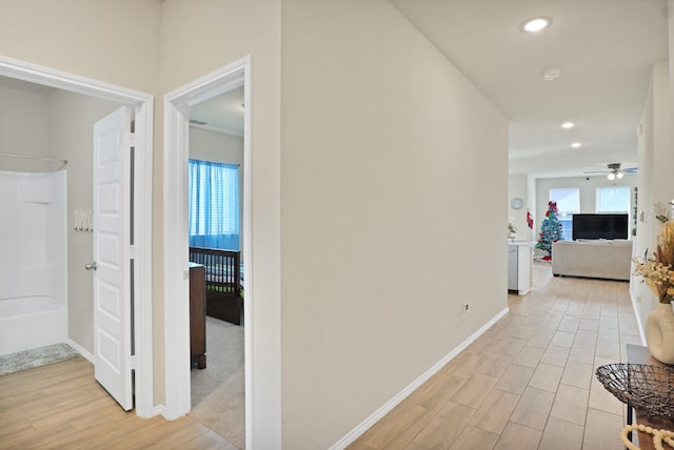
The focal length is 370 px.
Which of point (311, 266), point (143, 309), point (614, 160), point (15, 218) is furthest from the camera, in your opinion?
point (614, 160)

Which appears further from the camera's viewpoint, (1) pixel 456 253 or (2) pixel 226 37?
(1) pixel 456 253

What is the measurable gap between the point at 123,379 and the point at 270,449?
128 centimetres

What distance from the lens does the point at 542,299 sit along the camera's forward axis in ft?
19.0

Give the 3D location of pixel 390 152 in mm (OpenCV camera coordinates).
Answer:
(349, -473, 2422)

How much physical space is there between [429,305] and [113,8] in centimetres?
287

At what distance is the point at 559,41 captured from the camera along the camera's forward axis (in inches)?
111

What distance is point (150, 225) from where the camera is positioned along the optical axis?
2.30 m

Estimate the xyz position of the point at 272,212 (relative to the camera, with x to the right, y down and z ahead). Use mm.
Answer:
(-299, -56, 1706)

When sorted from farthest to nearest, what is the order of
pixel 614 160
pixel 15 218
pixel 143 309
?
1. pixel 614 160
2. pixel 15 218
3. pixel 143 309

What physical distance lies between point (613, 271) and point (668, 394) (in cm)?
768

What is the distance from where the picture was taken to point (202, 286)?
3.09m

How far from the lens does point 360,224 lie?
7.08 ft

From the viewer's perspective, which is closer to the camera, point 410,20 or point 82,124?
point 410,20

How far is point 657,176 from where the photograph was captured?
3.18 m

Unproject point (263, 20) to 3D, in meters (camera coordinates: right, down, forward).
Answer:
(-0.35, -0.97, 1.75)

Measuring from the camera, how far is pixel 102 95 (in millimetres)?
2152

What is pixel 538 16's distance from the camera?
8.07 feet

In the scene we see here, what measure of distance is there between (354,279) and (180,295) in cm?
112

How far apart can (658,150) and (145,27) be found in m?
4.10

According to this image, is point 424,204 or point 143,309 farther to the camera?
point 424,204

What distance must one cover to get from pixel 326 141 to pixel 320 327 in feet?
3.16

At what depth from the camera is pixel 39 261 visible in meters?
4.04
